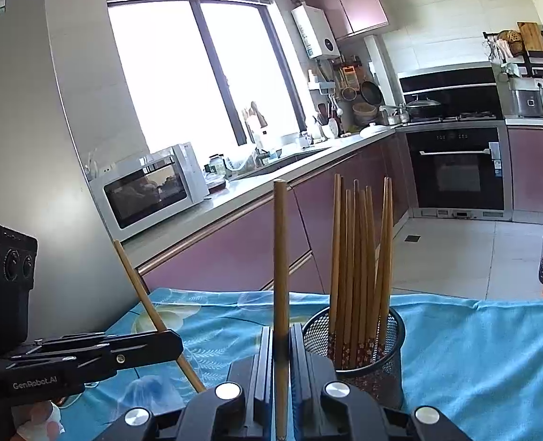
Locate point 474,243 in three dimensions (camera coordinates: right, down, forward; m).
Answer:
(1.403, 0.104, 1.659)

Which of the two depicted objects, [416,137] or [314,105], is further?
[314,105]

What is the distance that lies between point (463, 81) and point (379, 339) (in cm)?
261.4

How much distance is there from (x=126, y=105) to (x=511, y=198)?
101.64 inches

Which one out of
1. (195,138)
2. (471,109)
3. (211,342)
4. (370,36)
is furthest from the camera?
(370,36)

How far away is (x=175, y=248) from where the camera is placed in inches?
34.00

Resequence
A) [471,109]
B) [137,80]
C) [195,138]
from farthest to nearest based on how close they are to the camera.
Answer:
[471,109] > [195,138] > [137,80]

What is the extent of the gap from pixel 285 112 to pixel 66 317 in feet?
7.332

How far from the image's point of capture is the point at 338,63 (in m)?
2.505

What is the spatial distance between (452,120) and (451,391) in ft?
7.275

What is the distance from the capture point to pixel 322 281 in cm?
140.0

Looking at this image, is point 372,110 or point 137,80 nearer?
point 137,80

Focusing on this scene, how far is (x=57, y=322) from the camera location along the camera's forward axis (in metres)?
0.510

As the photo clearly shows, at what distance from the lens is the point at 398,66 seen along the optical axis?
2337mm

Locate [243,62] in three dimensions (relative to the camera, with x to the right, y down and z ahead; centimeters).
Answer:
(-21.5, -124.0, 202.4)

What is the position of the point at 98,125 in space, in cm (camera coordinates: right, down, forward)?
(-82.0, -48.6, 117.4)

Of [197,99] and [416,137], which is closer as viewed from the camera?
[197,99]

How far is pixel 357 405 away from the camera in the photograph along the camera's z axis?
6.5 cm

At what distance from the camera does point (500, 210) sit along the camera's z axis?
1754mm

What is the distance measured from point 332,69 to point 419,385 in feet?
9.126

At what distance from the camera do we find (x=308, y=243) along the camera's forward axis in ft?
4.346

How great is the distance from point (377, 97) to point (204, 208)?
90.23 inches

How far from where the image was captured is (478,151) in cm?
171.4
